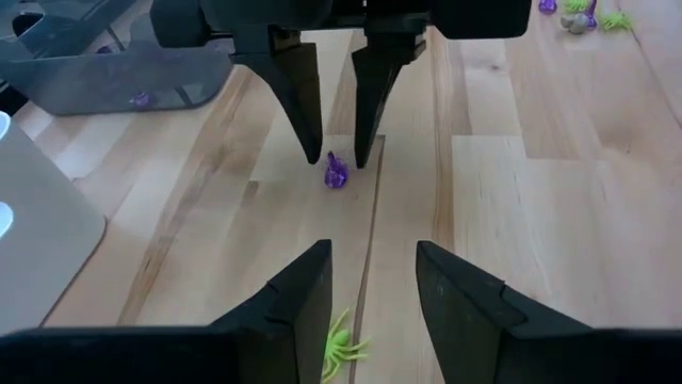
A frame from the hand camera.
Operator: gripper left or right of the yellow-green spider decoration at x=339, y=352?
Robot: right
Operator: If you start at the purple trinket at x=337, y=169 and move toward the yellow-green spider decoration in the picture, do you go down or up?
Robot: down
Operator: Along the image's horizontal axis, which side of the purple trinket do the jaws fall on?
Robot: right
